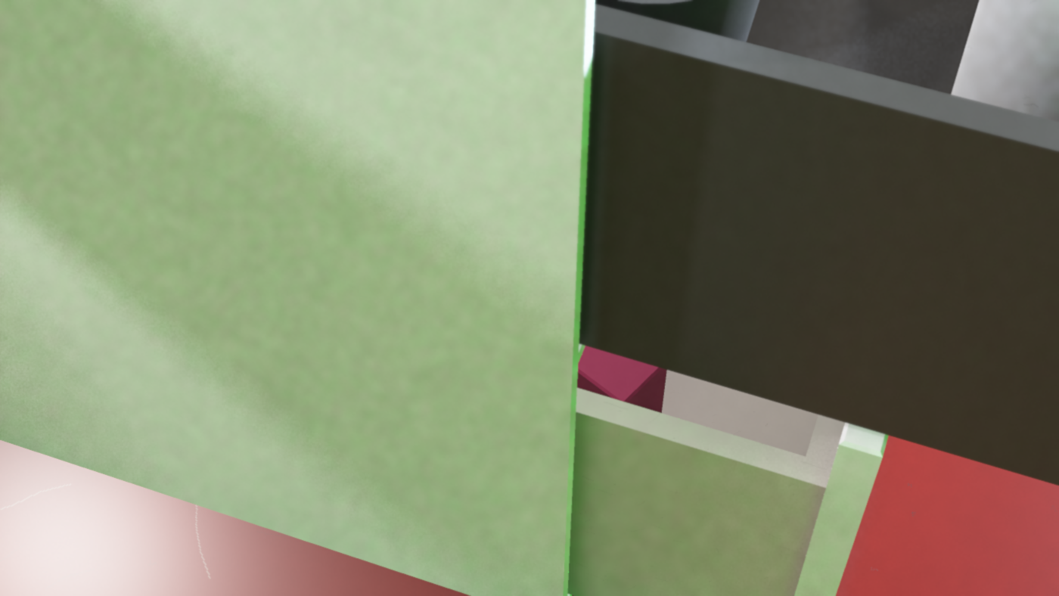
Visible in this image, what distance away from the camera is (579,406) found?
499mm

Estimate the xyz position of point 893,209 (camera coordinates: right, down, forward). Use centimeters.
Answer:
(8.2, -2.0, 38.1)

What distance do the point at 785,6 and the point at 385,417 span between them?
18.1 centimetres

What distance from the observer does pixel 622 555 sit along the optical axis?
1.836 ft

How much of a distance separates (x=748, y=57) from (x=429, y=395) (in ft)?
0.572

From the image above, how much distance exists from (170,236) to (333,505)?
14.0 cm

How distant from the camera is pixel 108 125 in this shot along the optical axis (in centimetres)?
44.5

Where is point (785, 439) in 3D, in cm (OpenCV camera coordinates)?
(9.5, 5.3, 63.0)

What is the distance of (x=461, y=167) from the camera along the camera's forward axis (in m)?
0.407

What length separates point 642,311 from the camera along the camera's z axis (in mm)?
446

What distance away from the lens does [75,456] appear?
24.68 inches

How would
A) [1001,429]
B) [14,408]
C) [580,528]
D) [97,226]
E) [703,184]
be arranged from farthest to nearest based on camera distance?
[14,408] > [580,528] > [97,226] > [1001,429] > [703,184]

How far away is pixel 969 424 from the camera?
0.435 meters

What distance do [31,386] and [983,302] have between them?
13.47 inches

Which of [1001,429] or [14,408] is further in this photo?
[14,408]

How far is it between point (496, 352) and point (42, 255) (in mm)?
148

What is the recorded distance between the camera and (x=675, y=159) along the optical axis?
1.290 feet

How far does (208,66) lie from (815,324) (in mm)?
162

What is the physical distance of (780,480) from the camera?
0.489 m

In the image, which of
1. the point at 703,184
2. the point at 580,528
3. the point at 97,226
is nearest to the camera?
the point at 703,184

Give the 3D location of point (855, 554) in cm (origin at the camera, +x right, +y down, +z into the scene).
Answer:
(11.8, 9.2, 61.2)

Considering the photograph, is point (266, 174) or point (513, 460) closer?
point (266, 174)
